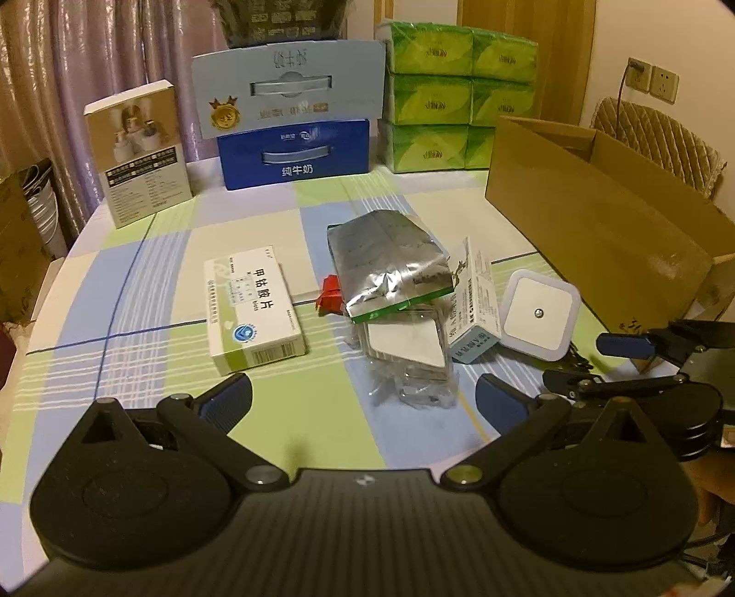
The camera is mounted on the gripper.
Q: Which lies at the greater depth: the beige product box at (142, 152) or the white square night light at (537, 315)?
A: The beige product box
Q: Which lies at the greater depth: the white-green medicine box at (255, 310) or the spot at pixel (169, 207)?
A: The spot at pixel (169, 207)
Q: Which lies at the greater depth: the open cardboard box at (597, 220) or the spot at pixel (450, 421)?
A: The open cardboard box at (597, 220)
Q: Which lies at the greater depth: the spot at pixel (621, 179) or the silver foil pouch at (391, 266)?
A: The spot at pixel (621, 179)
